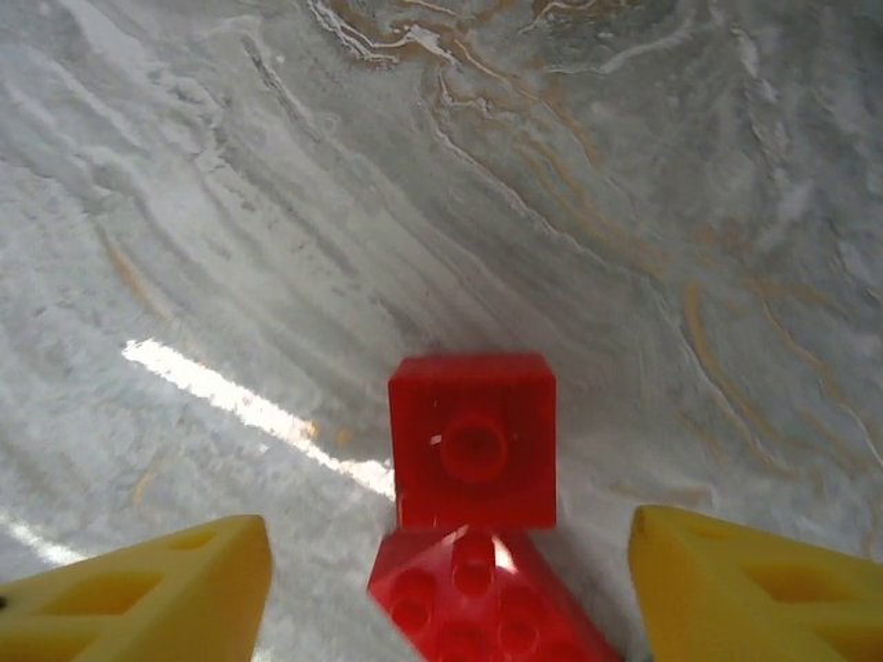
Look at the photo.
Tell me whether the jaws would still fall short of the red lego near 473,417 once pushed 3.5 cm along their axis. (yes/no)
No.
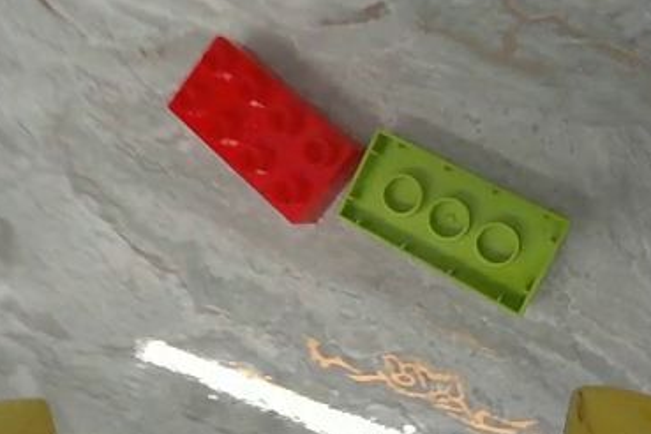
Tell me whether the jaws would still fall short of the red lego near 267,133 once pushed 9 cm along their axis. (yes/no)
Yes.
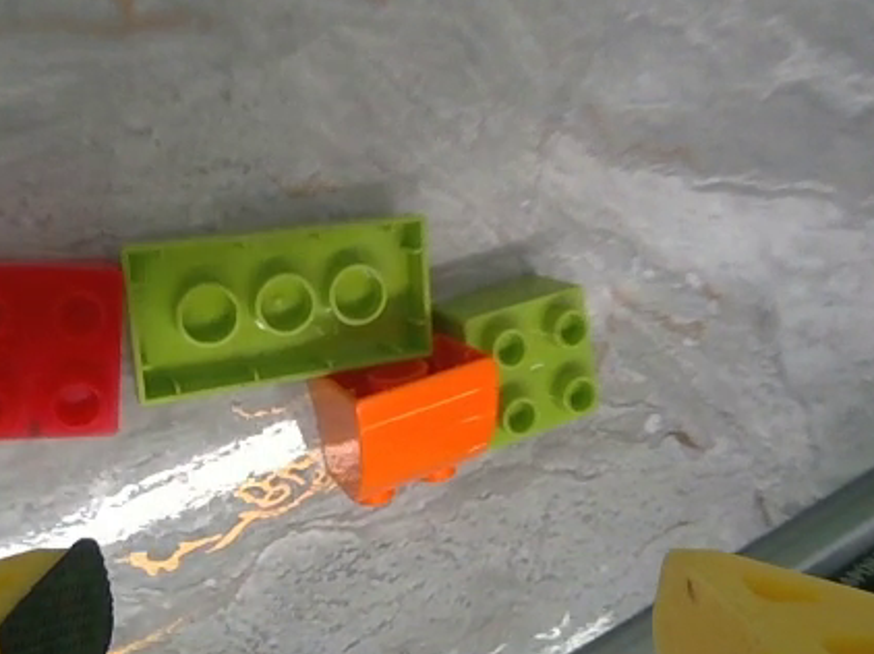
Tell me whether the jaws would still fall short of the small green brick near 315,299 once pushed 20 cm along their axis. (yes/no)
No.
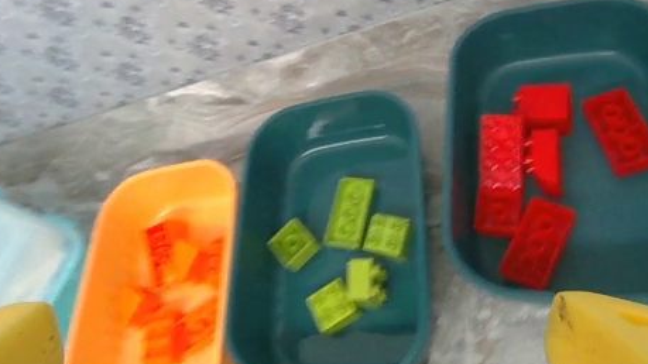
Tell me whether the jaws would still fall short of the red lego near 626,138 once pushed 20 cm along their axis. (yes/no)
Yes.
